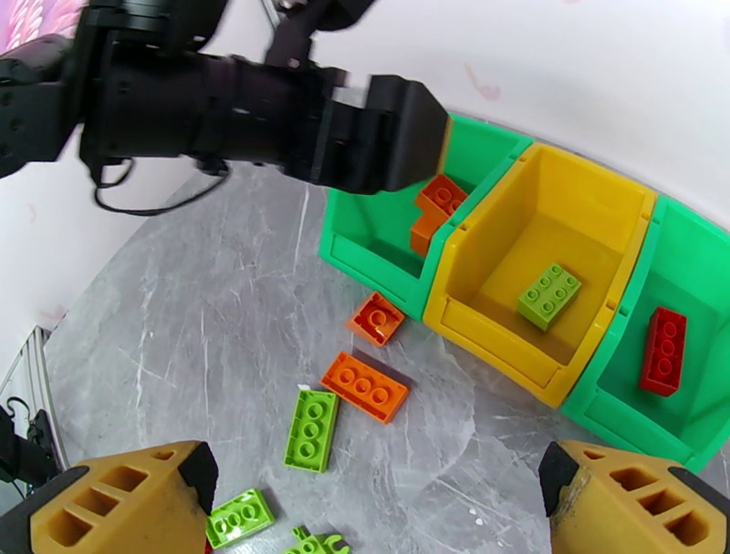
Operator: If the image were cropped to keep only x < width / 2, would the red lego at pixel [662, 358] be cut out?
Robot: yes
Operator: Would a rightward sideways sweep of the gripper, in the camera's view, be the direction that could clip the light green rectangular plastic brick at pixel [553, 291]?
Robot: yes
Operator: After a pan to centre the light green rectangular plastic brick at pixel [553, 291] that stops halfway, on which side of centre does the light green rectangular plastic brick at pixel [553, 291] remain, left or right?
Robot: right
